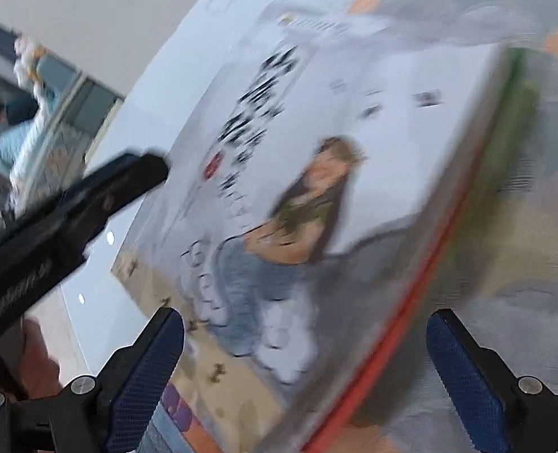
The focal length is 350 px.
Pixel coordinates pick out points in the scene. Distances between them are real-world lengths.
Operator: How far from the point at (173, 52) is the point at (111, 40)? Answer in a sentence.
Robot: The actual distance between the point at (111, 40) and the point at (173, 52) is close to 934 mm.
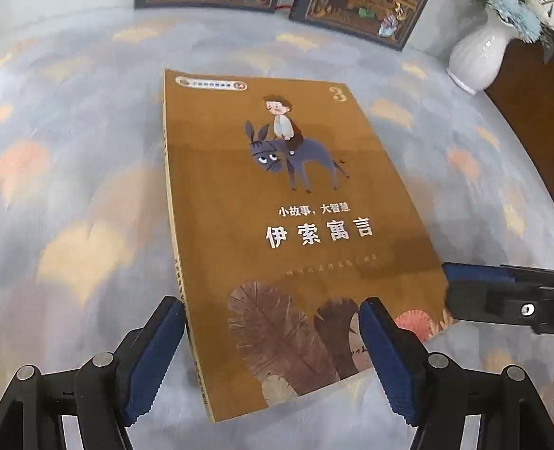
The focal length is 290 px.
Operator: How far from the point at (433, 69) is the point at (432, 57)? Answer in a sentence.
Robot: The actual distance between the point at (432, 57) and the point at (433, 69) is close to 80 mm.
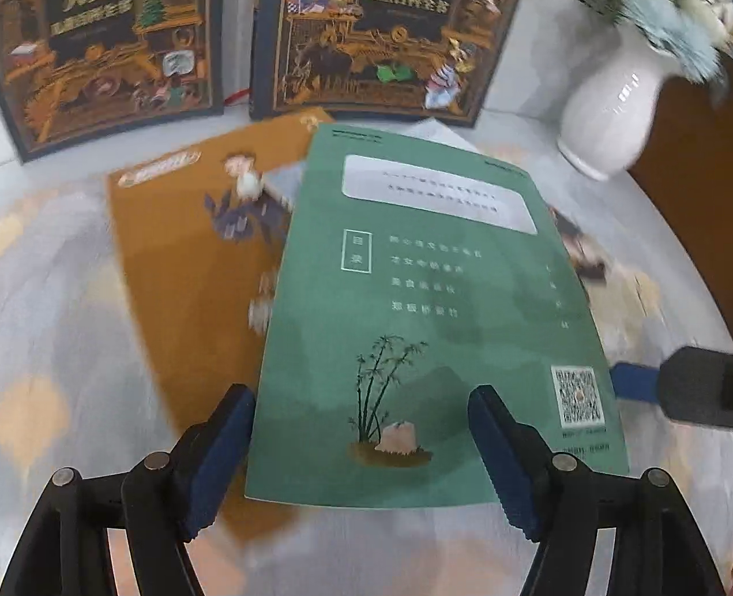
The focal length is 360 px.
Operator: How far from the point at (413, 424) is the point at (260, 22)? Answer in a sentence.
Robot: The actual distance between the point at (260, 22) and the point at (413, 424) is close to 249 mm.
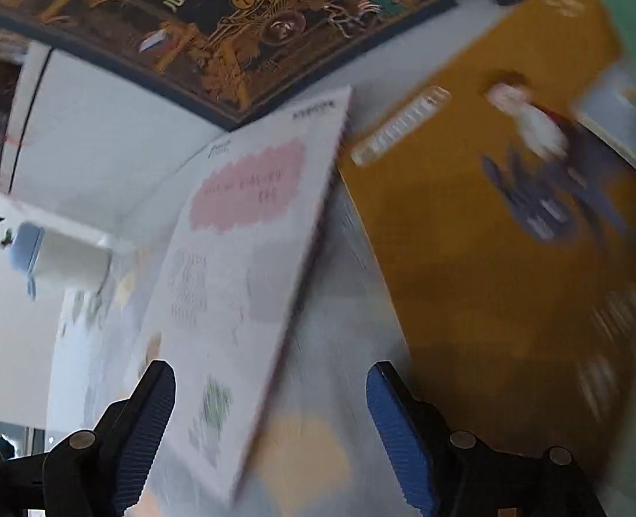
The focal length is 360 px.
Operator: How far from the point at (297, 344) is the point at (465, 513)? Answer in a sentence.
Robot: The actual distance between the point at (465, 513) and the point at (297, 344) is close to 120 mm.
